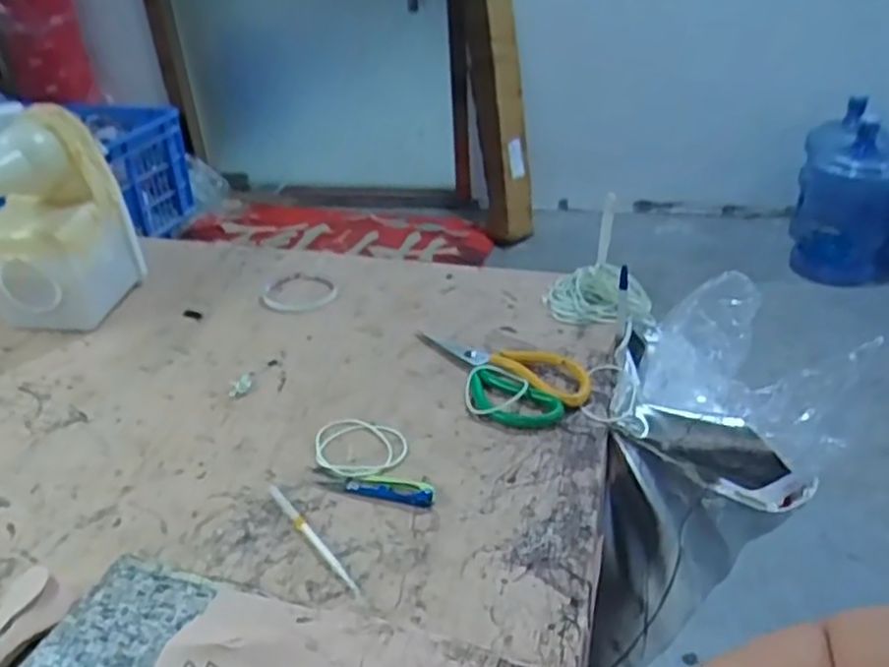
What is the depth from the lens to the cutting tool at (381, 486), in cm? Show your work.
Edge pixels: (317, 481), (434, 498)
Actual span parallel to the image plane: about 9.3 cm
Span in the image = sqrt((434 - 317)^2 + (498 - 481)^2) = 118 px
Focal length: about 740 px
Distance from the camera = focal length * actual span / span in the image = 740 * 9.3 / 118 = 58.3 cm
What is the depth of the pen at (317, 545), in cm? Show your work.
Edge pixels: (269, 486), (359, 596)
Actual span parallel to the image plane: about 10.3 cm
Span in the image = sqrt((359 - 269)^2 + (596 - 486)^2) = 142 px
Distance from the camera = focal length * actual span / span in the image = 740 * 10.3 / 142 = 53.7 cm
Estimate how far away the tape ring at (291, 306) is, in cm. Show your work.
Edge pixels: (261, 293), (337, 292)
Actual span parallel to the image plane: about 9.0 cm
Span in the image = sqrt((337 - 261)^2 + (293 - 292)^2) = 76 px
Distance from the camera = focal length * actual span / span in the image = 740 * 9.0 / 76 = 87.6 cm
